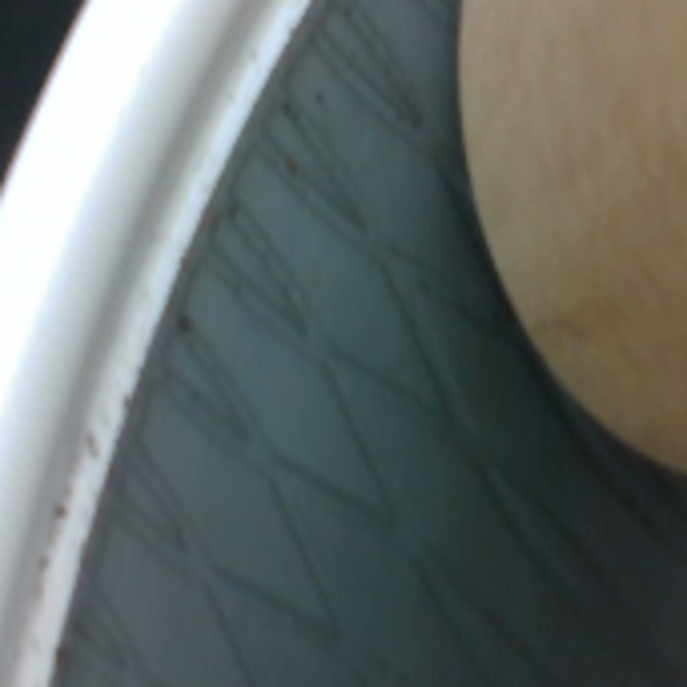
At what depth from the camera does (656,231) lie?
0.062 m

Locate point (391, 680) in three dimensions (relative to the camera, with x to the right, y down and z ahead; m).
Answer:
(0.005, 0.025, 0.108)

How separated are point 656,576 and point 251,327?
4.9 cm

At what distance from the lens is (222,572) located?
0.352 feet

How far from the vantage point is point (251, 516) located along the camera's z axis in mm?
108

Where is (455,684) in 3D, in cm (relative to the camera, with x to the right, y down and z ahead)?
(1.2, 2.5, 10.8)

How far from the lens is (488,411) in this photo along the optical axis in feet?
0.362

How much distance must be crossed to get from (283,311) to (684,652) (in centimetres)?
5.2

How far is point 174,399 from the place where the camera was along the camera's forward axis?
0.108 meters

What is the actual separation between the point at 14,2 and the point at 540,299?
0.244 meters

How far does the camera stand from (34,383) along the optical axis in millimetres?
100

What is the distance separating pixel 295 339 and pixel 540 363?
0.028 meters

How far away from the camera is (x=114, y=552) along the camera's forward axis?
106 mm

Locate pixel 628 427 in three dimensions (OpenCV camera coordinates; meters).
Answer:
(0.028, 0.005, 0.095)

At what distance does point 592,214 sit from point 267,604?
0.052m

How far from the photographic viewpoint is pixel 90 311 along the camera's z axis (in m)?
0.102

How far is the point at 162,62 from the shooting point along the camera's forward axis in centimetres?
10.3
